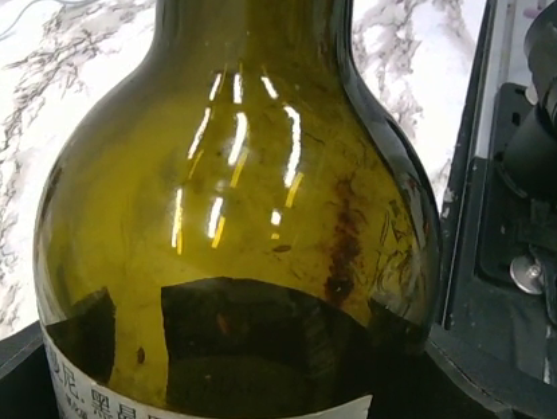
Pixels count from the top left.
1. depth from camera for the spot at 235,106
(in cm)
The camera is 7.3cm from the spot at 235,106.
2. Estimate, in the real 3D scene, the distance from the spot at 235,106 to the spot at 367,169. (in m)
I get 0.021m.
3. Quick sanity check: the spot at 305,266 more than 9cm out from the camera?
no
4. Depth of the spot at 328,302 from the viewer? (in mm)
72mm or so.
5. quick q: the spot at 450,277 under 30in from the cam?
yes
